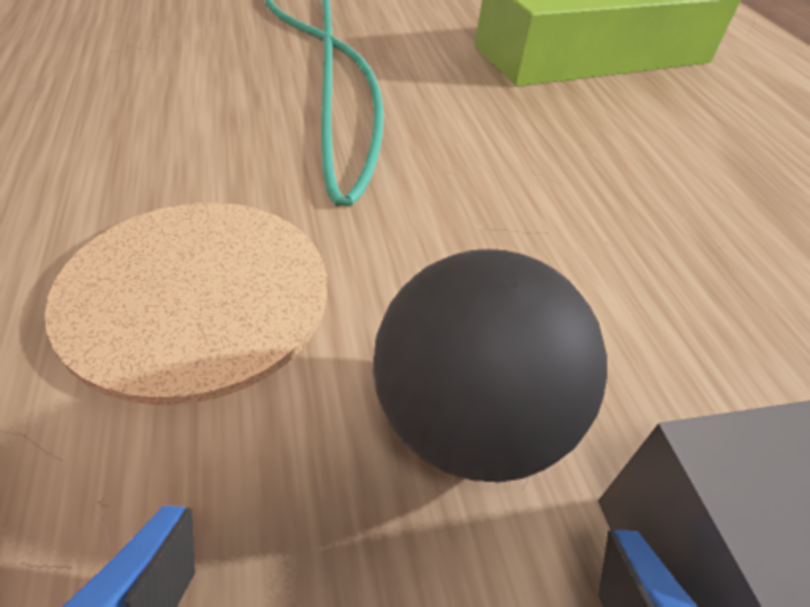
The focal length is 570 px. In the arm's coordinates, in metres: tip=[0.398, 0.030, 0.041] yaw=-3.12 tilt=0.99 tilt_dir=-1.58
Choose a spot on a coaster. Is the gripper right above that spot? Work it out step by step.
Coaster: at (187, 304)
Spot straight below the gripper: (393, 572)
Offset right in the picture ≈ -0.069 m
Offset up in the picture ≈ 0.075 m
Picture right, in the arm's axes = (cos(yaw), sin(yaw)) = (cos(-3.12), sin(-3.12)) = (-1.000, -0.022)
Picture up, in the arm's axes = (-sin(yaw), cos(yaw)) = (0.022, -1.000)
Move = offset right · picture right + offset up · picture up = -0.069 · (-1.000, -0.022) + 0.075 · (0.022, -1.000) = (0.071, -0.073) m
Goal = tip + move = (0.398, 0.030) + (0.071, -0.073) = (0.469, -0.043) m
Length of the move = √(0.071² + (-0.073)²) = 0.102 m
Lined up (within 0.02 m)? 0.102 ≥ 0.02, so no
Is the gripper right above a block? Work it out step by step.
Block: at (598, 37)
Spot straight below the gripper: (393, 572)
Offset right in the picture ≈ 0.093 m
Offset up in the picture ≈ 0.269 m
Picture right, in the arm's axes = (cos(yaw), sin(yaw)) = (cos(-3.12), sin(-3.12)) = (-1.000, -0.022)
Picture up, in the arm's axes = (-sin(yaw), cos(yaw)) = (0.022, -1.000)
Move = offset right · picture right + offset up · picture up = 0.093 · (-1.000, -0.022) + 0.269 · (0.022, -1.000) = (-0.087, -0.271) m
Goal = tip + move = (0.398, 0.030) + (-0.087, -0.271) = (0.311, -0.241) m
Length of the move = √((-0.087)² + (-0.271)²) = 0.285 m
Lined up (within 0.02 m)? 0.285 ≥ 0.02, so no
